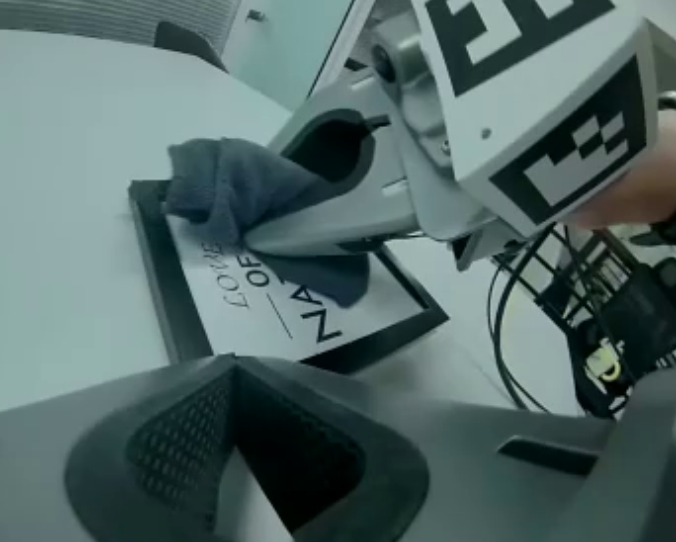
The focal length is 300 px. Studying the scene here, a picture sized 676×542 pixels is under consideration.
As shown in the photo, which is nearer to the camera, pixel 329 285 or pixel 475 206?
pixel 475 206

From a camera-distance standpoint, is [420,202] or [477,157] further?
[420,202]

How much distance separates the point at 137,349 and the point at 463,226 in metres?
0.129

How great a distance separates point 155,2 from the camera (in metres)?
0.724

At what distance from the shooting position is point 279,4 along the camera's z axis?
69.37 inches

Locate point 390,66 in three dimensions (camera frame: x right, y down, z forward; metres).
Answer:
(0.028, -0.086, 0.117)

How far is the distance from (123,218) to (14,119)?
0.502ft

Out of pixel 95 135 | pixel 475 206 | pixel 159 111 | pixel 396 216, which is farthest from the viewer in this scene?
pixel 159 111

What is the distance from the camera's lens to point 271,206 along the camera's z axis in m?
0.155

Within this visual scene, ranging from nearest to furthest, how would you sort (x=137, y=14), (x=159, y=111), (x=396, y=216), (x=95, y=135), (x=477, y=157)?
(x=477, y=157) → (x=396, y=216) → (x=95, y=135) → (x=159, y=111) → (x=137, y=14)

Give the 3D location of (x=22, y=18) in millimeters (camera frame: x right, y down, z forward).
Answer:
(-946, -807, 379)

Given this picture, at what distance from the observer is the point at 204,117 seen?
1.016ft

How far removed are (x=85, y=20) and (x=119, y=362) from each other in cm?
128.3

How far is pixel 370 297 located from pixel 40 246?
0.641 ft

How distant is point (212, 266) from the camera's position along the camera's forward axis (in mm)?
147

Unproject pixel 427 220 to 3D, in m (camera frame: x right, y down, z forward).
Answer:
(0.034, -0.018, 0.116)

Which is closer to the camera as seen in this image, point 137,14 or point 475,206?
point 475,206

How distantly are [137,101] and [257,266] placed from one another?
0.267 m

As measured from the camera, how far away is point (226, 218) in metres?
0.136

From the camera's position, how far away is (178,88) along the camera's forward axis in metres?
0.351

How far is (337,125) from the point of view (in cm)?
15.7

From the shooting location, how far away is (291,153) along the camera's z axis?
0.531ft

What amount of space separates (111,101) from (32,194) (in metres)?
0.197
